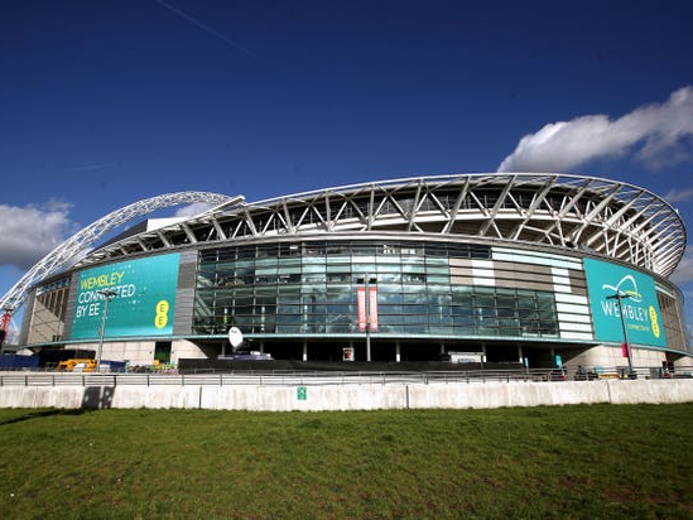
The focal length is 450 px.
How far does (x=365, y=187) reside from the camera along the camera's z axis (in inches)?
2237

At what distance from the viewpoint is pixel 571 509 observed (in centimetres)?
999

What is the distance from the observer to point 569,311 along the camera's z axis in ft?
180

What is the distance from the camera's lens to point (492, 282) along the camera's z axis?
5274 centimetres

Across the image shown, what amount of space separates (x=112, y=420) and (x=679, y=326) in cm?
8344

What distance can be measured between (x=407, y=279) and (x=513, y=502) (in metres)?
40.9

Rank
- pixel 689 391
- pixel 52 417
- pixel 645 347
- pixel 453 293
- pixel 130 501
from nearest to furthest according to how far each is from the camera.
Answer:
1. pixel 130 501
2. pixel 52 417
3. pixel 689 391
4. pixel 453 293
5. pixel 645 347

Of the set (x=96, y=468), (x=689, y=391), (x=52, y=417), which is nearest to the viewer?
(x=96, y=468)

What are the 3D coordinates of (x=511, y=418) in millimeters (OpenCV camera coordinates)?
(6481, 6233, 17994)

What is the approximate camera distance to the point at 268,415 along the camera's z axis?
19336 millimetres

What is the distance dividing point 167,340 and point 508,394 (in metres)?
44.2

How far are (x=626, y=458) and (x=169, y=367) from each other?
37977mm

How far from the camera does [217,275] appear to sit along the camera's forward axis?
54.9 meters

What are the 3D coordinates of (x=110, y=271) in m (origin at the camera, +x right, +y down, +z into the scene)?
(-33.67, 1.71, 62.63)

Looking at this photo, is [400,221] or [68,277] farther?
[68,277]

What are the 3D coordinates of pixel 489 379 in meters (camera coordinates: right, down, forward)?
(8.89, 7.47, 28.56)

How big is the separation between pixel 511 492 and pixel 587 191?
60368 mm

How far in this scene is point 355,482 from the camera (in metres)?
11.7

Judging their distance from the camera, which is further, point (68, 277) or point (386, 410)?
point (68, 277)

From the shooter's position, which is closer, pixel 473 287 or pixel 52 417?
pixel 52 417

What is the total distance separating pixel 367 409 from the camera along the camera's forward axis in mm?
20939

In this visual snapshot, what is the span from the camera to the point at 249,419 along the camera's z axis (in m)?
18.2

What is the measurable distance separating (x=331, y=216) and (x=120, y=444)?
5059 centimetres
